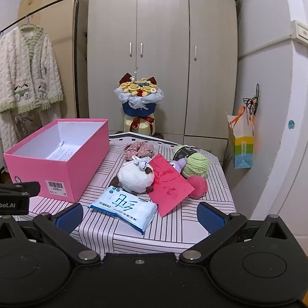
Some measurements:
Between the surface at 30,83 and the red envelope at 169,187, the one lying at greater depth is the surface at 30,83.
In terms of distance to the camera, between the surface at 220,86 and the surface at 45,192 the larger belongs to the surface at 220,86.
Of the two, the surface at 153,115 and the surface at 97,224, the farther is the surface at 153,115.
